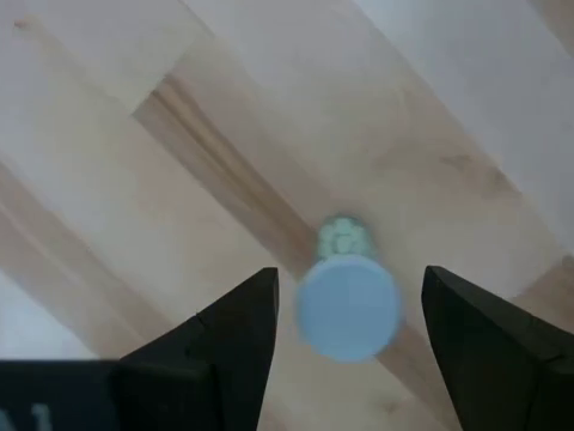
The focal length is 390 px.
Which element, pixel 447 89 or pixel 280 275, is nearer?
pixel 447 89

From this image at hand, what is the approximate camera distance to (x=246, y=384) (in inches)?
3.00

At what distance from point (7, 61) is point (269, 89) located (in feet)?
0.330

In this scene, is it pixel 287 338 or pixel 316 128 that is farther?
pixel 287 338

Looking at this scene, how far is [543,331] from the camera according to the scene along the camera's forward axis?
0.213 ft

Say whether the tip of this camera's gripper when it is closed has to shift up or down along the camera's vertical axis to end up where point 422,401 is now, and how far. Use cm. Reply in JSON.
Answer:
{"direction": "down", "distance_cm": 6.5}

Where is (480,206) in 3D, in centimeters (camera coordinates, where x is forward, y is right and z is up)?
(14.9, 7.7, 0.4)

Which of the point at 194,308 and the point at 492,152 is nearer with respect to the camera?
the point at 492,152

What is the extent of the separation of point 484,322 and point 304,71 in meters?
0.109

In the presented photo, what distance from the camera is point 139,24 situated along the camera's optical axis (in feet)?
0.483

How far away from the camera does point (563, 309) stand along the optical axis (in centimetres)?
15.5

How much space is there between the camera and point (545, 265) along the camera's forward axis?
0.152m

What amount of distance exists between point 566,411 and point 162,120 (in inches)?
5.89

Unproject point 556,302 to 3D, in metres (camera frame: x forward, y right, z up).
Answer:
(0.155, 0.114, -0.037)

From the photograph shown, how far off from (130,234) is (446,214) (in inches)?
5.10

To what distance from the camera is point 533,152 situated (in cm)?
14.3

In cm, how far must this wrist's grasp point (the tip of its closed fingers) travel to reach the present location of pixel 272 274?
2.4

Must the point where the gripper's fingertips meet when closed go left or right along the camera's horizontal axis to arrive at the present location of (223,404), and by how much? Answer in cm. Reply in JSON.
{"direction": "left", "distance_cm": 2.9}

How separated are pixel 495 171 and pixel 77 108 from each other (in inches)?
6.50

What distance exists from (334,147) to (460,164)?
1.97 inches

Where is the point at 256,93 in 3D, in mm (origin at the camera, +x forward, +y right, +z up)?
(149, -11, 46)

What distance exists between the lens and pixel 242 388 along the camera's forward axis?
74mm

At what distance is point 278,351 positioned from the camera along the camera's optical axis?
17.1 cm

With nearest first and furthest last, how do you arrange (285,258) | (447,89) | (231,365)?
(231,365) → (447,89) → (285,258)

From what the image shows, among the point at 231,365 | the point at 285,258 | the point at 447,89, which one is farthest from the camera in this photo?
the point at 285,258

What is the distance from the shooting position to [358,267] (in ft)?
0.323

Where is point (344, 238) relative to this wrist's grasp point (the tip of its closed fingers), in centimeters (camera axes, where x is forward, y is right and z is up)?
(4.3, 0.4, 1.0)
